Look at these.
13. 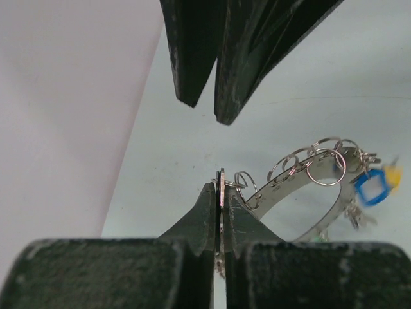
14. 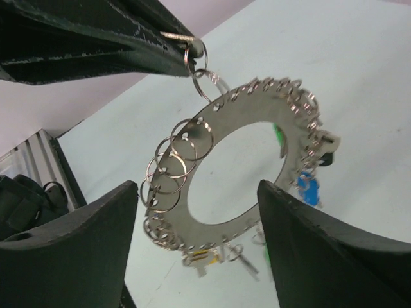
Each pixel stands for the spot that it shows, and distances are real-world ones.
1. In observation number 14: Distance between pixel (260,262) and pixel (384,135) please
Roughly 251 millimeters.
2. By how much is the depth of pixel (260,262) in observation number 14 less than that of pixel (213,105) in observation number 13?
206 millimeters.
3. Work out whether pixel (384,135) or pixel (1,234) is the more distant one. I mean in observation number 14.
Pixel (384,135).
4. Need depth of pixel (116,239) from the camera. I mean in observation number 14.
Roughly 109 millimeters.
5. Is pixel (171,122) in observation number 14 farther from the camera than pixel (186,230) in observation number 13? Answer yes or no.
Yes.
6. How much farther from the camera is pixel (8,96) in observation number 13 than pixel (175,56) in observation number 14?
421 millimeters.
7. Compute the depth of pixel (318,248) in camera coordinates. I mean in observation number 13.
Roughly 33 millimeters.
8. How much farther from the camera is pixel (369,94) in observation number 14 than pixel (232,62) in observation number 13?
343 millimeters.
